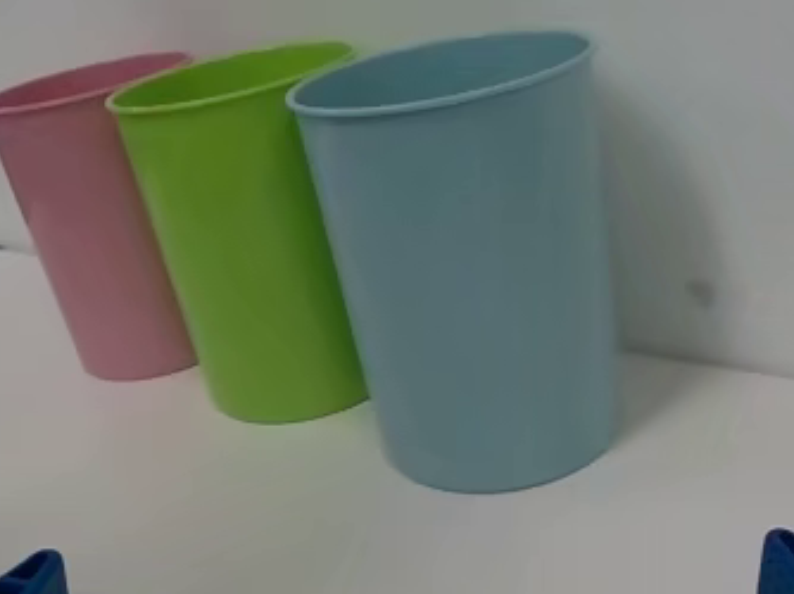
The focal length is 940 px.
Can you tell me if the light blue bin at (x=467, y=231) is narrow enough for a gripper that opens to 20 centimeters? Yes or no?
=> Yes.
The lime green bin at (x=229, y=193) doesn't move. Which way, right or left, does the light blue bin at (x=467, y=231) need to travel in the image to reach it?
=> left
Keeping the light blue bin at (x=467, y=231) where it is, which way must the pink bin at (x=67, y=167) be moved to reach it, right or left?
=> right
